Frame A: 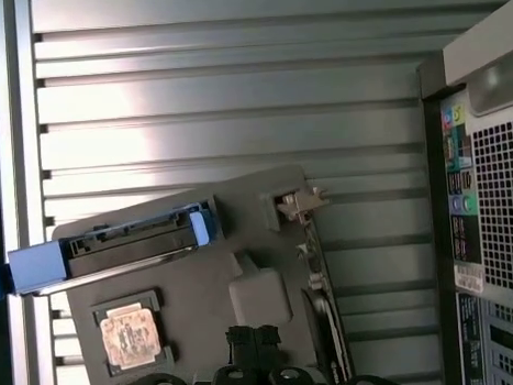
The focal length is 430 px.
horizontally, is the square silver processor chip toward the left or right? left
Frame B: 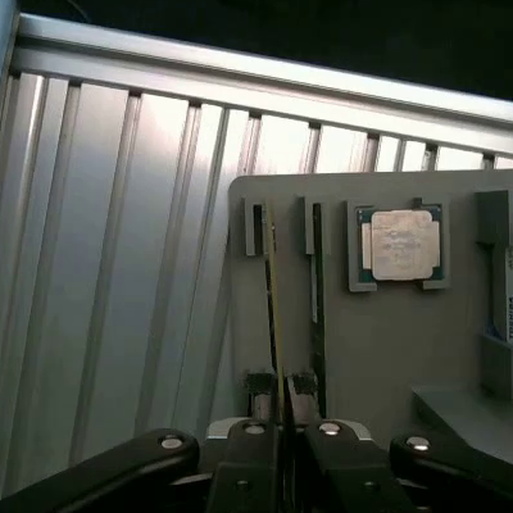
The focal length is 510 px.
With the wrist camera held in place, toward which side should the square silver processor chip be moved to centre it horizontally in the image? left
